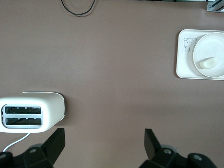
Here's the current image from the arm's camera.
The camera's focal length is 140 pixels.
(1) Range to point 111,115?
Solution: 63.9 cm.
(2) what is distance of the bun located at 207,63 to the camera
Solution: 58.9 cm.
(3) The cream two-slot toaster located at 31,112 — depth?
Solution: 52.6 cm.
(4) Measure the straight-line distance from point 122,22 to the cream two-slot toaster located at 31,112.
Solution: 53.9 cm.
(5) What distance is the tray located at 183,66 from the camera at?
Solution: 62.0 cm.
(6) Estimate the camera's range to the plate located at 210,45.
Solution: 61.1 cm.
